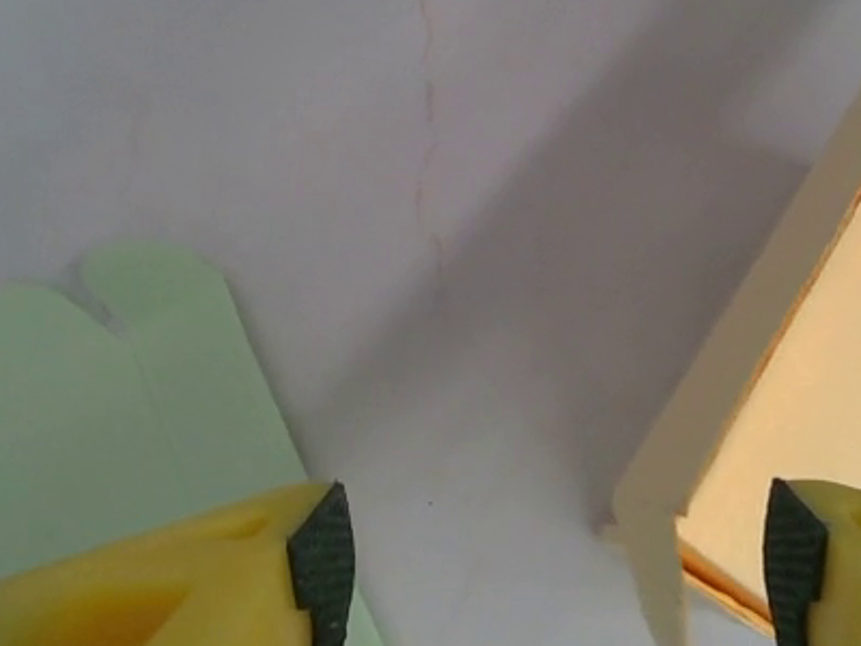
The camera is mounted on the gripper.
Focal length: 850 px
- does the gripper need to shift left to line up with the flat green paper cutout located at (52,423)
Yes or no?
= yes
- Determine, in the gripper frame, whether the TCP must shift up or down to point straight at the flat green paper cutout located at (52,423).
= down
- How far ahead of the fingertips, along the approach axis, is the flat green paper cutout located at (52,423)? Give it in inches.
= 6.2
